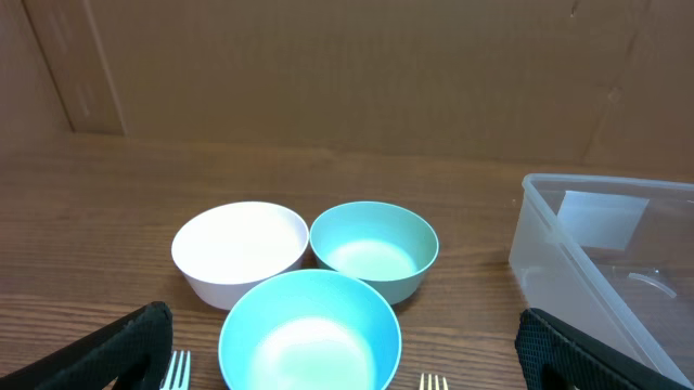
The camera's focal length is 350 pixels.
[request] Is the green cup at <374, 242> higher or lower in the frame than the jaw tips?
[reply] higher
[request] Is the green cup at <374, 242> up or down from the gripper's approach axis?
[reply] down
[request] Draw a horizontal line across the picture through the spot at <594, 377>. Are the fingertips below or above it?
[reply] above
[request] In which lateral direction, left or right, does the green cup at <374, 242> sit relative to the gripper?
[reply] right
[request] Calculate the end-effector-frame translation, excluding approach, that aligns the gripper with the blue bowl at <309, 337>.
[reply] 3.0 cm to the left, then 15.1 cm down
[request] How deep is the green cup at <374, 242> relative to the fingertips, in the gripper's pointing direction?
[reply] approximately 25.4 cm
